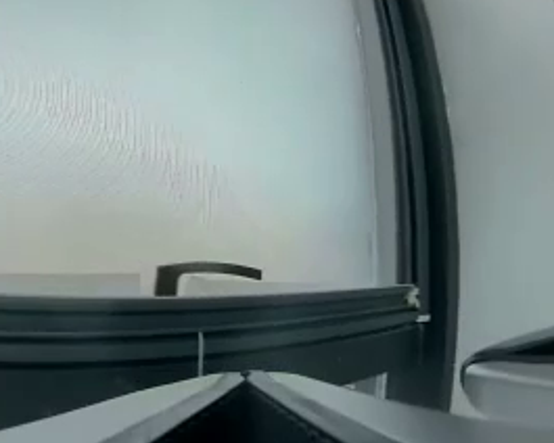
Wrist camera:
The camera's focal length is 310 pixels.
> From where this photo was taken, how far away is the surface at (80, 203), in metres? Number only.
0.316
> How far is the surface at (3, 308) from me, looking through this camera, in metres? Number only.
0.218
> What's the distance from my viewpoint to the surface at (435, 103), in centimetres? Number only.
54.1
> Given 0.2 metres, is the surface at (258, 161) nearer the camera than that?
no
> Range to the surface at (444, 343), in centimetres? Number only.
48.8
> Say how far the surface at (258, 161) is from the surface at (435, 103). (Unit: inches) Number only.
14.1
